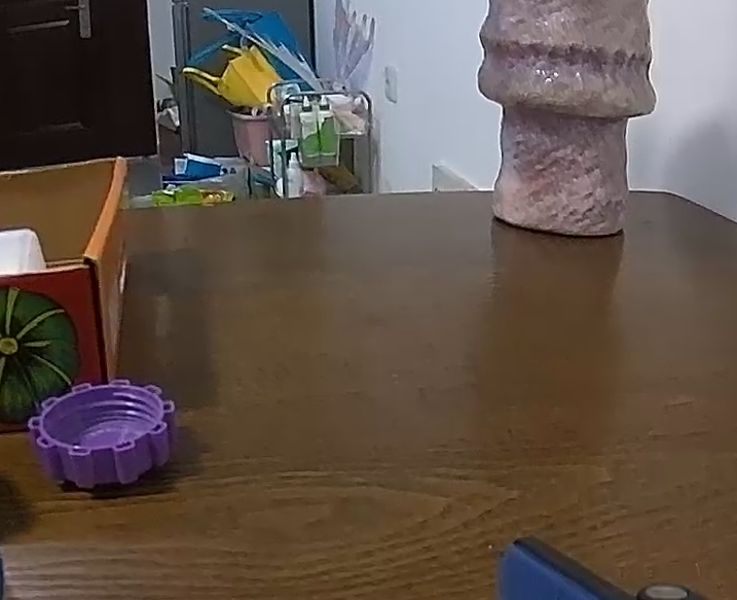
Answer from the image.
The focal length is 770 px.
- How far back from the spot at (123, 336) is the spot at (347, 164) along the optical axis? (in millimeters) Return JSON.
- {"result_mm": 1733}
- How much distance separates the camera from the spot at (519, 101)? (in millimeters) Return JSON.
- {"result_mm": 539}
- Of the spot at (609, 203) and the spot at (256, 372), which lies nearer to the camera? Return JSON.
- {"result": "spot at (256, 372)"}
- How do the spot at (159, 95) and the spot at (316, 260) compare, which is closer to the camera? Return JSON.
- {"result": "spot at (316, 260)"}
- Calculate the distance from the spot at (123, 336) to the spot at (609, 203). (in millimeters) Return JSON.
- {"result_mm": 370}
